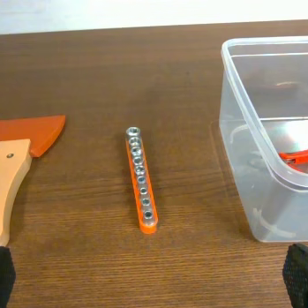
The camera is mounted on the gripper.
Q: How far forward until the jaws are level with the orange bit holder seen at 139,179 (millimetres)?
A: 164mm
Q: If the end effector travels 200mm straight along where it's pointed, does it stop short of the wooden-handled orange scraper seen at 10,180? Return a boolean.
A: false
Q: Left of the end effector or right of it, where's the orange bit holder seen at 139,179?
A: left
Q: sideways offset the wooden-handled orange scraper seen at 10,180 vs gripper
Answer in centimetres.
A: left: 13.5cm
